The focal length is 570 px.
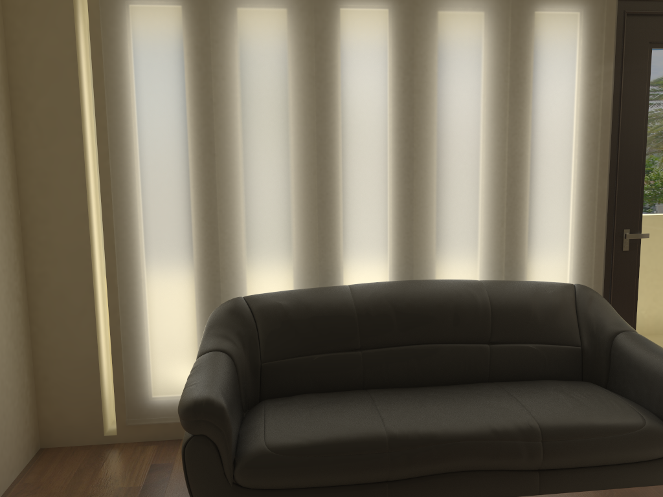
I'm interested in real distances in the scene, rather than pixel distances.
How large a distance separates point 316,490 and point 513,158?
2096mm

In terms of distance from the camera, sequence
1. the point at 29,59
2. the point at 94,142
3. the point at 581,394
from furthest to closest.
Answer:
the point at 94,142
the point at 29,59
the point at 581,394

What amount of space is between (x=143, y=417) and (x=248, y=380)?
0.84 meters

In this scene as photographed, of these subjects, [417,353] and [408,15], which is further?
[408,15]

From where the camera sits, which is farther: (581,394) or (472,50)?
(472,50)

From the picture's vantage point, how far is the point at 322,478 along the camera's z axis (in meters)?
2.30

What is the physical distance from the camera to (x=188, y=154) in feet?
10.1

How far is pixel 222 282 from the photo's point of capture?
3203mm

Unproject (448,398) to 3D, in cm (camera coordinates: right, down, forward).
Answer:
(54, 70, 266)

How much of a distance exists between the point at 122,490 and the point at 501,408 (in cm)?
184

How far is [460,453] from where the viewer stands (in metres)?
2.35

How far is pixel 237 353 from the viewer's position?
2.80 metres

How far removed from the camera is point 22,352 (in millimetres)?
3038

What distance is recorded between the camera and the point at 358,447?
91.3 inches

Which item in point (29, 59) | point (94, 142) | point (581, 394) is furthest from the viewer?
point (94, 142)

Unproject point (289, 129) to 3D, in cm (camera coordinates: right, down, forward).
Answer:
(-23, -65, 313)

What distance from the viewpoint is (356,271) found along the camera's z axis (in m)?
3.28

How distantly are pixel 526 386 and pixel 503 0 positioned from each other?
2.08 m

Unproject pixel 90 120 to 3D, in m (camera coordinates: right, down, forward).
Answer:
(-1.33, -0.71, 3.19)

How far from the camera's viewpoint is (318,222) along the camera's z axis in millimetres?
3219

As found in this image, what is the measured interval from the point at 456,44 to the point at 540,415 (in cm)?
199

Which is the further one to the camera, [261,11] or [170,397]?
[170,397]

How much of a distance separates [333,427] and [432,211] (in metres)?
1.42
